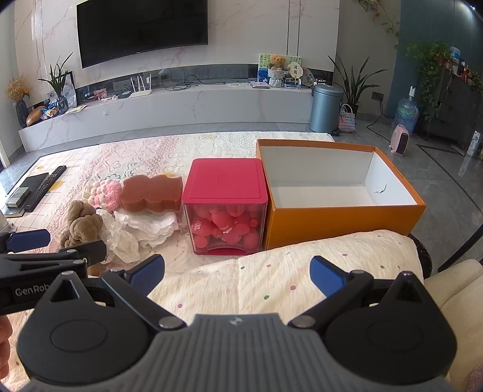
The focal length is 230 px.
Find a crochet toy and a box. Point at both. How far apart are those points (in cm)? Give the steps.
Crochet toy: pixel (84, 223), depth: about 26.9 cm
Box: pixel (225, 197), depth: about 29.5 cm
Difference across the image: about 20.6 cm
Depth difference = 29.5 - 26.9 = 2.6 cm
Straight-line distance = sqrt(difference across the image^2 + depth difference^2) = sqrt(20.6^2 + 2.6^2) = 20.8 cm
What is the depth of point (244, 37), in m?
1.513
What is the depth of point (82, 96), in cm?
167.4
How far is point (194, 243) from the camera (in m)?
0.347
